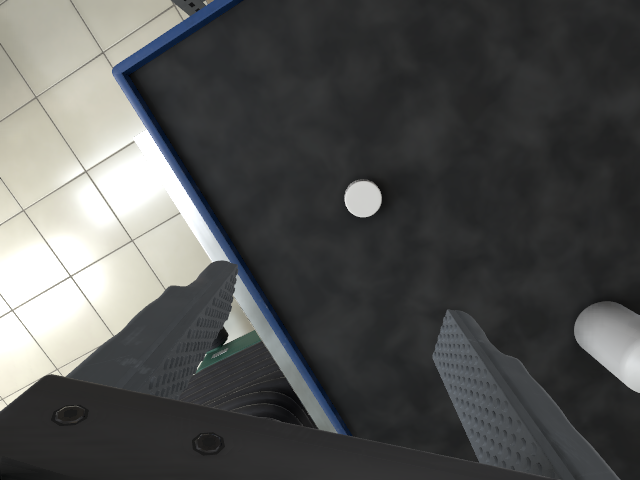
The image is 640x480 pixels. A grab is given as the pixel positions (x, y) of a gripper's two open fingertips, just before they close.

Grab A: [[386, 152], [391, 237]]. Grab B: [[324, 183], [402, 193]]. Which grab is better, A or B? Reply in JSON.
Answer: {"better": "B", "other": "slips"}

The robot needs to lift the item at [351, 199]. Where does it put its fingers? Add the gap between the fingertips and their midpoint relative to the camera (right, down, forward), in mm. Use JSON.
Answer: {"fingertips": [[335, 209], [389, 184]], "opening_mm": 55, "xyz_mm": [40, -41, 400]}

